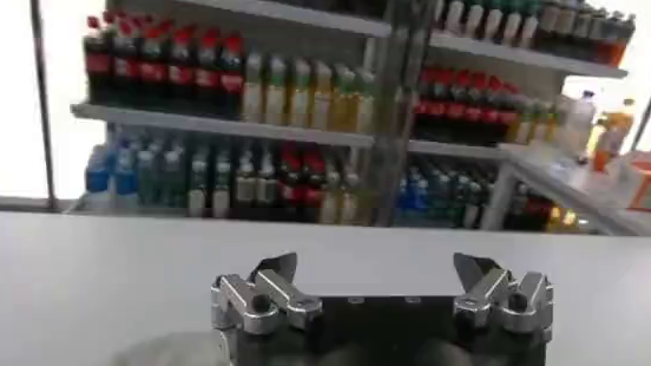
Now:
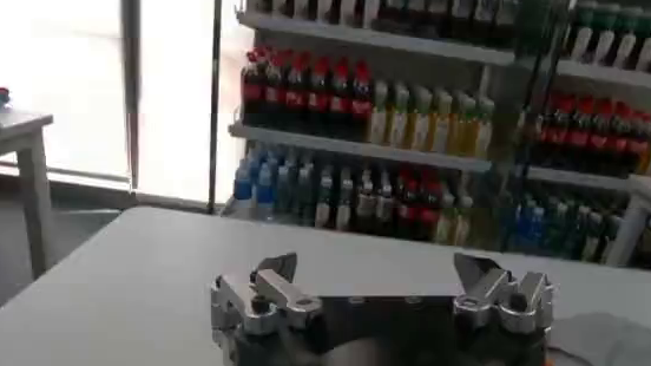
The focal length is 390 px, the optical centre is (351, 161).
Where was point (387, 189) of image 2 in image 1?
[268, 170]
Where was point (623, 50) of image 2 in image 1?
[490, 24]
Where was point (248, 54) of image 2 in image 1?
[89, 20]
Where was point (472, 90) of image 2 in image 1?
[353, 63]
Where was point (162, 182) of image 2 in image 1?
[4, 179]
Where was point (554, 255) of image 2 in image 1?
[440, 225]
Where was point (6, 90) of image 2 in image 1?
out of view
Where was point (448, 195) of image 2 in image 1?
[333, 172]
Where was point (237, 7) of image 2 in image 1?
out of view
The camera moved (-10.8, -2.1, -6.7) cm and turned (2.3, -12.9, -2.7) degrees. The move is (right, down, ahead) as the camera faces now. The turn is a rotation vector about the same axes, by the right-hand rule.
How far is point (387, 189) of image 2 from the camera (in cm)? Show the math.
Same point in image 1: (268, 170)
Lens distortion: small
Without the rotation = (268, 170) rotated by (-2.3, 12.9, 2.7) degrees = (356, 184)
Shift in x = 356 - 387 = -31 px
Pixels from centre = 356 - 351 = 5 px
Depth = (focal length * move right - pixels from centre * move ahead) / shift = (390 * (-10.8) - 5 * (-6.7)) / (-31) = (-4212 - (-33.5)) / (-31) = -4178.5 / (-31) = 134.8 cm
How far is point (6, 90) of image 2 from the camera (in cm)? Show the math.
Same point in image 1: out of view, so can't triangulate
Depth by eye ~ 94.2 cm
